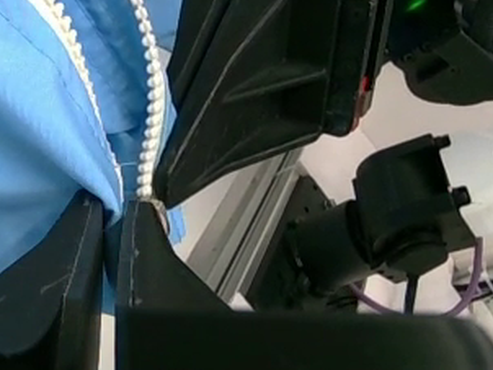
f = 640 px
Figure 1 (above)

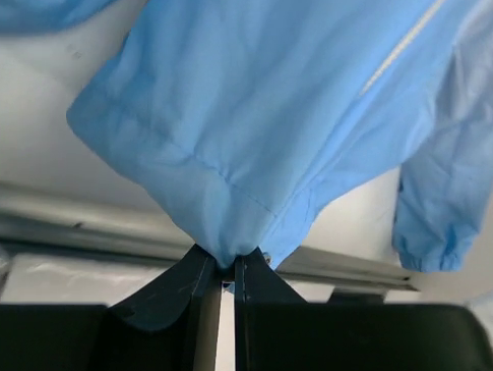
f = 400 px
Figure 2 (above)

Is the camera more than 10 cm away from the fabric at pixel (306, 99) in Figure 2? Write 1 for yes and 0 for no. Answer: 1
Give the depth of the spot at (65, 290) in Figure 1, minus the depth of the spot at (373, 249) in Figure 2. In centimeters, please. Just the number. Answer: -51.6
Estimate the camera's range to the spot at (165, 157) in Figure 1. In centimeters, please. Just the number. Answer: 17.7
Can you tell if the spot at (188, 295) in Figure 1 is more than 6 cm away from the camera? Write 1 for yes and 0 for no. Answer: 1
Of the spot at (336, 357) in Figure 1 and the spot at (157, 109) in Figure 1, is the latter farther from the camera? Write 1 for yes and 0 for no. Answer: 1
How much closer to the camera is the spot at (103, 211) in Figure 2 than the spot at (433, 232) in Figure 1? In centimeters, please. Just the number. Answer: 20.8
